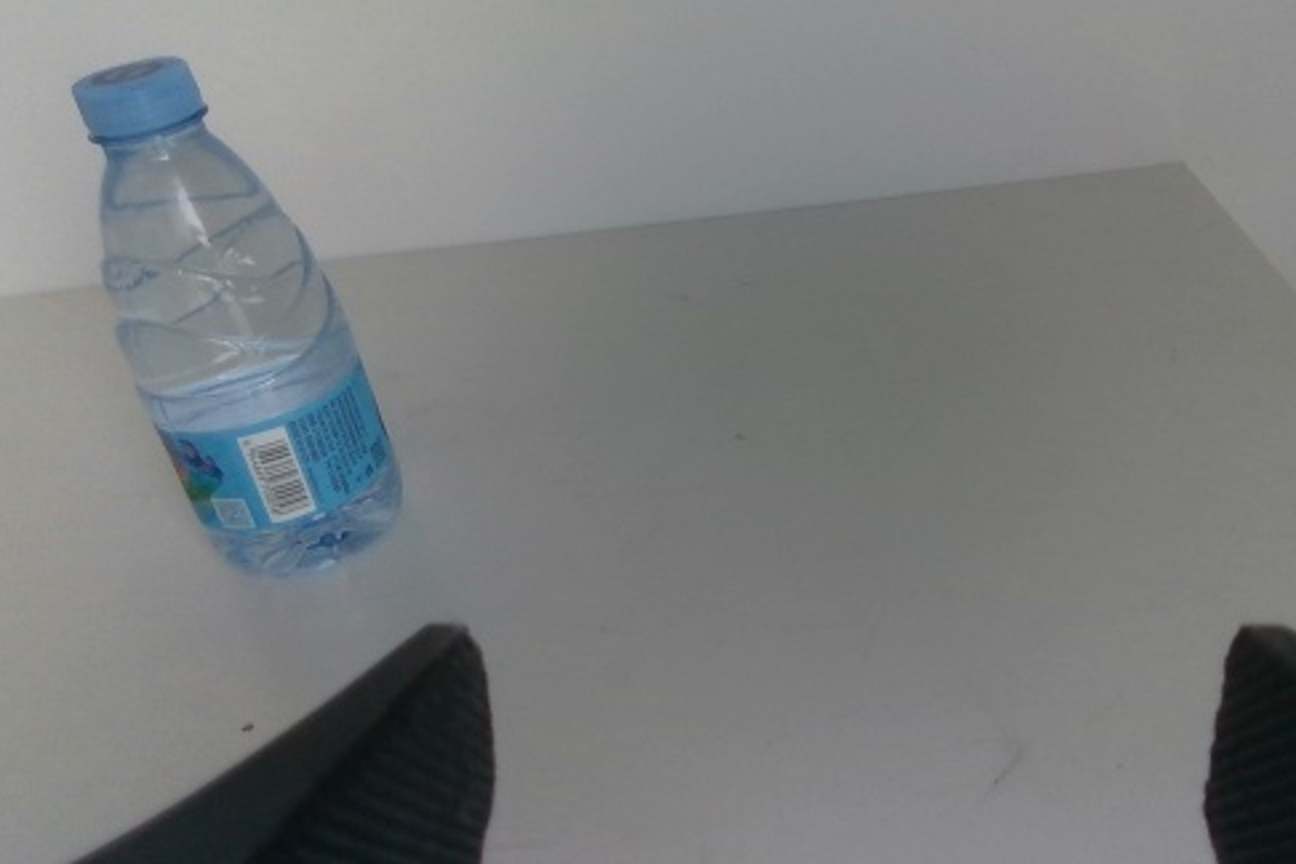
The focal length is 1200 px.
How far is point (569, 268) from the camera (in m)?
0.59
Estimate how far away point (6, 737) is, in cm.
35.1
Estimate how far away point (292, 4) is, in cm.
56.5
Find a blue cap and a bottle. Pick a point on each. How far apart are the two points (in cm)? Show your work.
Blue cap: pixel (137, 100), depth ≈ 33.4 cm
Bottle: pixel (233, 321), depth ≈ 35.8 cm
Offset across the image ≈ 6.1 cm
Depth offset = 35.8 − 33.4 = 2.4 cm
Distance = √(offset across the image² + depth offset²) = √(6.1² + 2.4²) = 6.6 cm
